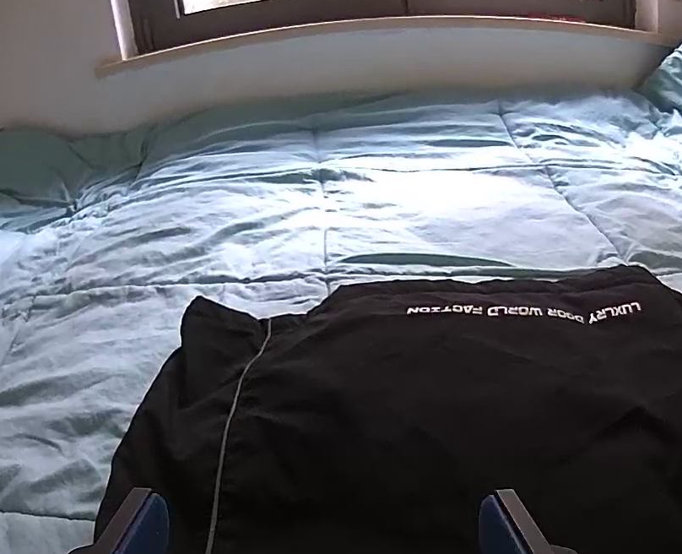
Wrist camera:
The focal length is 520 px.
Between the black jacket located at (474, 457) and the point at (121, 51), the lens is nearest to the black jacket located at (474, 457).
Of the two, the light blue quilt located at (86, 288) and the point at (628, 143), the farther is the point at (628, 143).
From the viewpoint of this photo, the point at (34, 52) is 984 millimeters away.
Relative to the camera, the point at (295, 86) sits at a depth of 1086 millimeters.
